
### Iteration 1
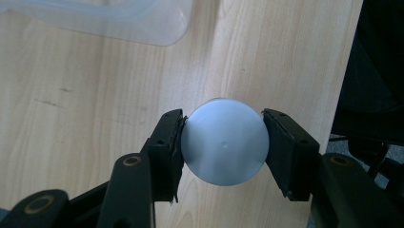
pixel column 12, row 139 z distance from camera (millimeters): 259
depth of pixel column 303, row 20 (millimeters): 203
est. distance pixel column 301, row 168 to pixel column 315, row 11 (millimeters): 191

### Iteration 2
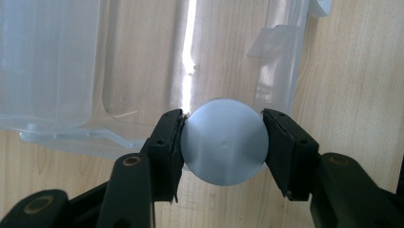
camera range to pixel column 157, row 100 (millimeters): 237
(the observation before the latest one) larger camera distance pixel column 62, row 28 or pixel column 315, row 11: pixel column 62, row 28
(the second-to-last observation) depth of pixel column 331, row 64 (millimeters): 203
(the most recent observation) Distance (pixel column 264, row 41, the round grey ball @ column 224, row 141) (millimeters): 173
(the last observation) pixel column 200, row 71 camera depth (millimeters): 230
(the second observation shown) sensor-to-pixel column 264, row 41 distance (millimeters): 221
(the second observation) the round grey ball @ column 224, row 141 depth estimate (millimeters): 85
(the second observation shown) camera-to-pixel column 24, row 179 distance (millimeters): 260
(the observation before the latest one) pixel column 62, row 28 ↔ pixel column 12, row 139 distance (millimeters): 155
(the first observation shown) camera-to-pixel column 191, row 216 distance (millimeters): 236
